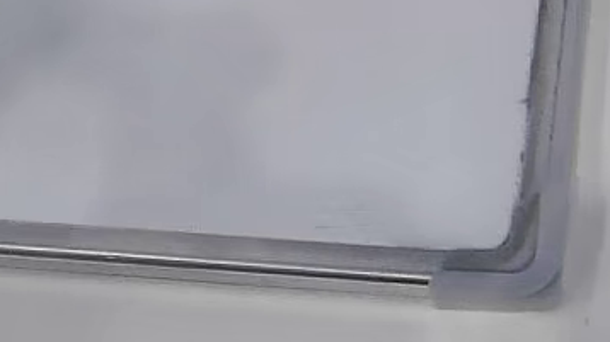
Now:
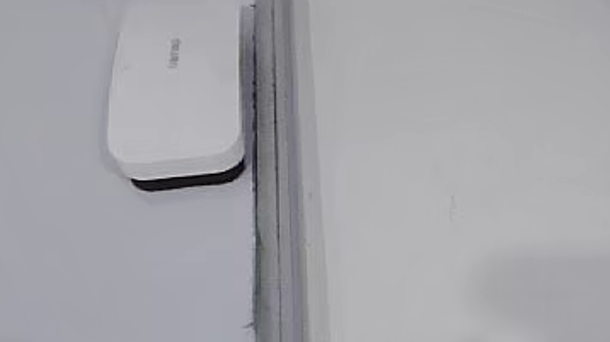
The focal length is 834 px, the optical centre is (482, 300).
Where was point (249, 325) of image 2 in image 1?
[523, 101]
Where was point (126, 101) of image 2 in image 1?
out of view
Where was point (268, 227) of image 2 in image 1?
out of view
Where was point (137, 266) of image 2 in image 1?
[417, 15]
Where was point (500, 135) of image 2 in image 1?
out of view
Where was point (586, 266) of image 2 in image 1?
out of view
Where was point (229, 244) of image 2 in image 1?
[512, 3]
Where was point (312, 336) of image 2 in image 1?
[584, 122]
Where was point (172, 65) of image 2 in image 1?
out of view
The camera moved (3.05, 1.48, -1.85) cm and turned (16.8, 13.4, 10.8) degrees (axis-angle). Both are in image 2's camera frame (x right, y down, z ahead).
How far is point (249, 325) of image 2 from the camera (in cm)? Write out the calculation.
Same point in image 1: (523, 101)
Lens distortion: small
With the camera's turn undone = (523, 101) rotated by (-16.8, -13.4, -10.8) degrees = (312, 362)
Shift in x = 312 - 249 = 63 px
Pixels from centre = 312 - 482 = -170 px
Depth = (focal length × move right - pixels from centre × move ahead) / shift = (834 × 3.05 - (-170) × (-1.85)) / 63 = (2543.7 - 314.5) / 63 = 2229.2 / 63 = 35.4 cm
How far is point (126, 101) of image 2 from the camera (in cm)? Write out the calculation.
Same point in image 1: out of view, so can't triangulate
Estimated depth ≈ 40.0 cm
